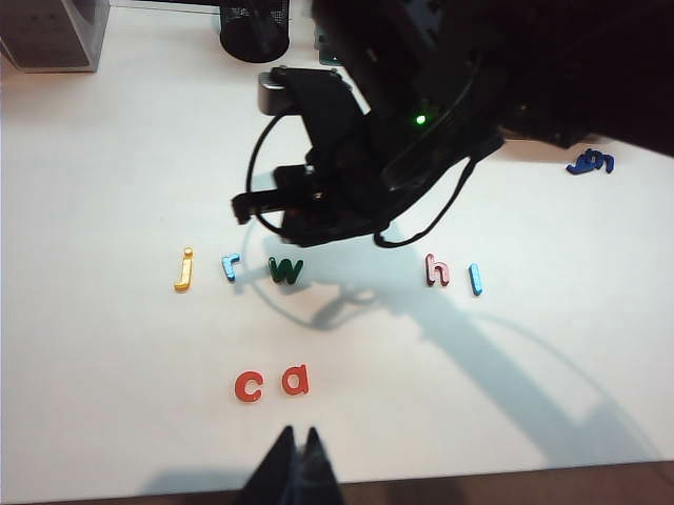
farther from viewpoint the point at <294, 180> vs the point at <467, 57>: the point at <294, 180>
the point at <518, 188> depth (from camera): 0.531 m
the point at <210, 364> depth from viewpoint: 0.393 m
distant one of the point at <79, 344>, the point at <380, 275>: the point at <380, 275>
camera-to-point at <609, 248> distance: 0.508 m
